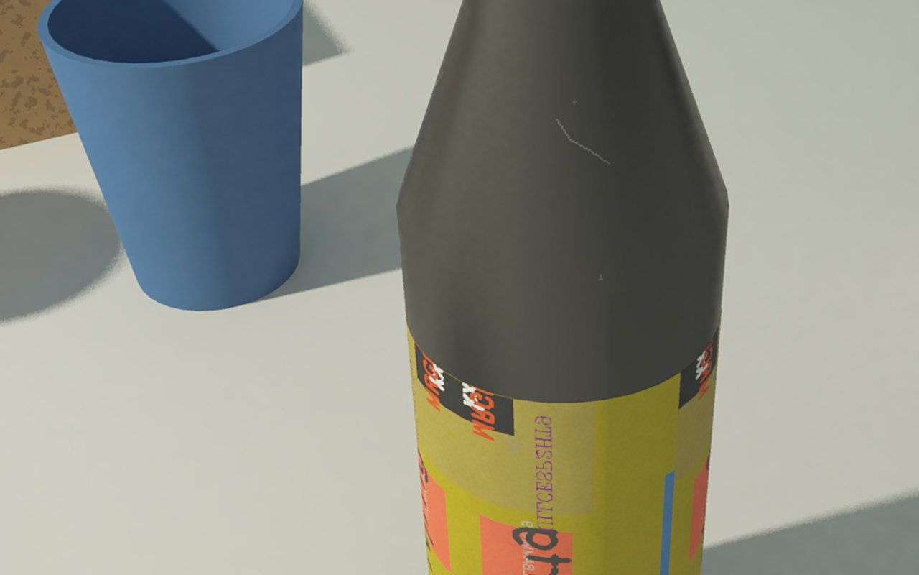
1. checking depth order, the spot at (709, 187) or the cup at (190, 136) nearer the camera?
the spot at (709, 187)
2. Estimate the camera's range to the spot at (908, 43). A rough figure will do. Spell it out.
fifty-nine centimetres
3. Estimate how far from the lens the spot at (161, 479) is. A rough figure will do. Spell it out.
forty centimetres
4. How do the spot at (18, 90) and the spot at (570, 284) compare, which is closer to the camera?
the spot at (570, 284)
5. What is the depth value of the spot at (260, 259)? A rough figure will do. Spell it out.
forty-five centimetres
